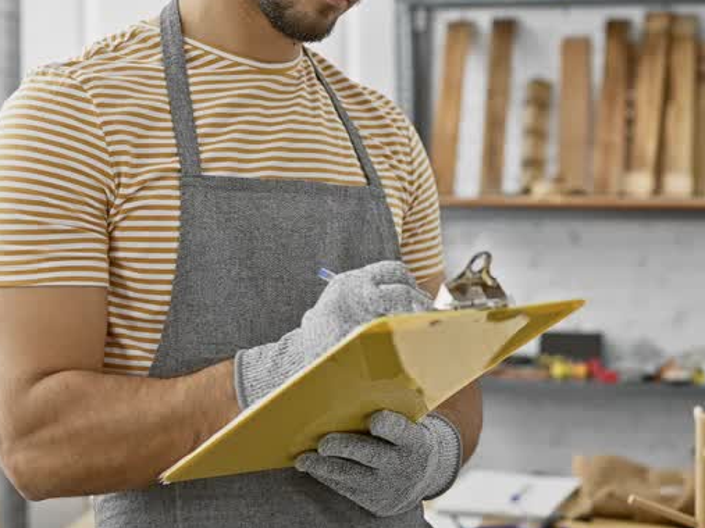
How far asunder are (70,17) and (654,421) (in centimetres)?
239

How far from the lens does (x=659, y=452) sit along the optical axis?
4857 millimetres

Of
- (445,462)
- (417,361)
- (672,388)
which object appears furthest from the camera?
(672,388)

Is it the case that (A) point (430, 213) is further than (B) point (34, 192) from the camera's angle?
Yes

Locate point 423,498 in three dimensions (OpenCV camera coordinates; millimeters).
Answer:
(78, 256, 1556)

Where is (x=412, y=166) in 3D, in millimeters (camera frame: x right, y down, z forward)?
(76, -124, 1778)

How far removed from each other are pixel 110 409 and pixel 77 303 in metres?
0.11

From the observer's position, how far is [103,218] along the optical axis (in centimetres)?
143

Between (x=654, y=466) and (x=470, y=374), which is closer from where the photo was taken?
(x=470, y=374)

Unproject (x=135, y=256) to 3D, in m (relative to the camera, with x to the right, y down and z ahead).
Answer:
(-0.22, -0.01, 1.44)

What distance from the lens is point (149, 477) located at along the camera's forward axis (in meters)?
1.38

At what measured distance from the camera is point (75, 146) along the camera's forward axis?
1.40 m

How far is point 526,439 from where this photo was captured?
4.94 m

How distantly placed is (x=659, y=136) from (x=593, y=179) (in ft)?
0.87

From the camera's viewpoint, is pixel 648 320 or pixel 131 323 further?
pixel 648 320

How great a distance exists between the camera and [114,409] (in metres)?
1.34

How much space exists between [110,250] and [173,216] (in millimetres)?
74

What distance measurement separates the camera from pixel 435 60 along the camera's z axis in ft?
16.1

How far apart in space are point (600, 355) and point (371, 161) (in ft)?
10.3

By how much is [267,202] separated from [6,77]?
11.2ft

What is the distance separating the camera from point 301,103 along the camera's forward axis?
5.31ft

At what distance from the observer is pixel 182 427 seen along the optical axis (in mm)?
1345

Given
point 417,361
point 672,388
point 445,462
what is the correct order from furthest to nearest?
point 672,388 > point 445,462 > point 417,361
